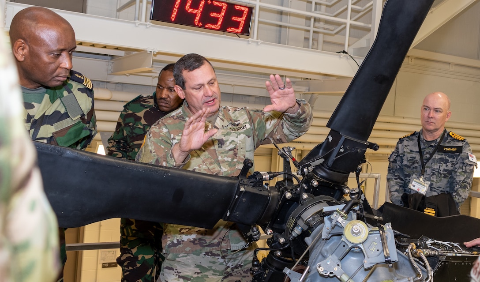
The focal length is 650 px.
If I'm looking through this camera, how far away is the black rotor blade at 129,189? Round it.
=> Estimated at 288cm.
